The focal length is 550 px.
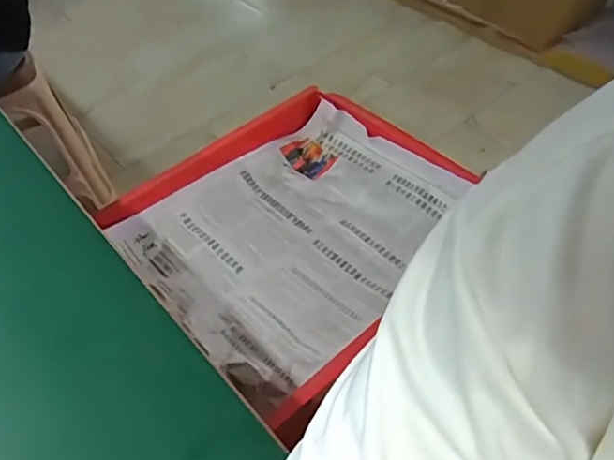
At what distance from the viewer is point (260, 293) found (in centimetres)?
75.2

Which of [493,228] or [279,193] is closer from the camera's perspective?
[493,228]

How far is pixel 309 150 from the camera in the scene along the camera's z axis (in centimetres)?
92.0

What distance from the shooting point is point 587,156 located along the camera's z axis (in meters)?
0.177

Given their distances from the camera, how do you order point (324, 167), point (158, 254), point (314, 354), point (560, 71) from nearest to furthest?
point (314, 354), point (158, 254), point (324, 167), point (560, 71)

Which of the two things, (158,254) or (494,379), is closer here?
(494,379)

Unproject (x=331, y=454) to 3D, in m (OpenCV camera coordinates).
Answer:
(0.012, 0.112, 0.274)

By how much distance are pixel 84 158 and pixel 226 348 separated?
1022 mm

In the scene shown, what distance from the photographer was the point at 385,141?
86.3cm

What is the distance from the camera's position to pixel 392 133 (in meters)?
0.855

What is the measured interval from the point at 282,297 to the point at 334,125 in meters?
0.327

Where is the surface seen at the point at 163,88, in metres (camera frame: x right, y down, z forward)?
(-0.450, -0.444, 1.732)

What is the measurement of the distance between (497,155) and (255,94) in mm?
809

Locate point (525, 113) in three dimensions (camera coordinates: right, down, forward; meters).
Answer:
(0.590, -0.314, 1.498)

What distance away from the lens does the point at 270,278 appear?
76.7 cm

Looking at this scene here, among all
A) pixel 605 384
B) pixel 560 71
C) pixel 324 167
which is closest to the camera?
pixel 605 384

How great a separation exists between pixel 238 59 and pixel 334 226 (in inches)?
47.33

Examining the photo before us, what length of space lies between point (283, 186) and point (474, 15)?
143.6 cm

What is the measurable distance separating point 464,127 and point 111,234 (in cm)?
110.8

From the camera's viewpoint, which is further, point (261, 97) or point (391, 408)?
point (261, 97)

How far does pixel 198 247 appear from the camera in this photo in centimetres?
79.0

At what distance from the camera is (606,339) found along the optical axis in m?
0.181

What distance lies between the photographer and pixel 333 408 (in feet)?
0.945
